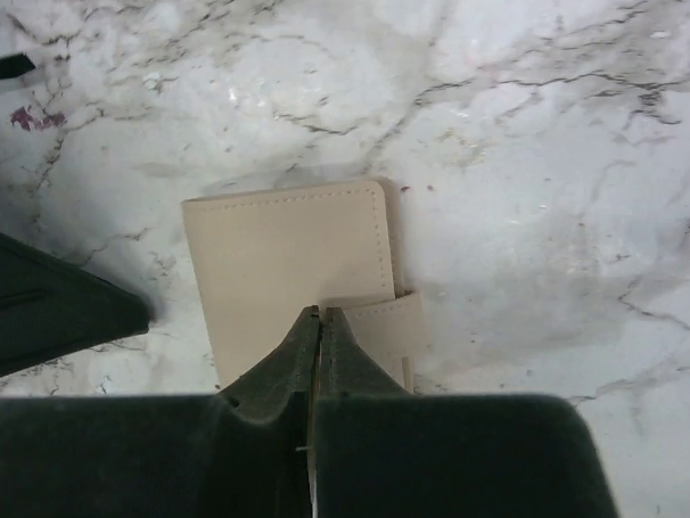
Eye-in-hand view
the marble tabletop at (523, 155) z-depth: 0.149 metres
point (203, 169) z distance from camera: 0.170 metres
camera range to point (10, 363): 0.149 metres
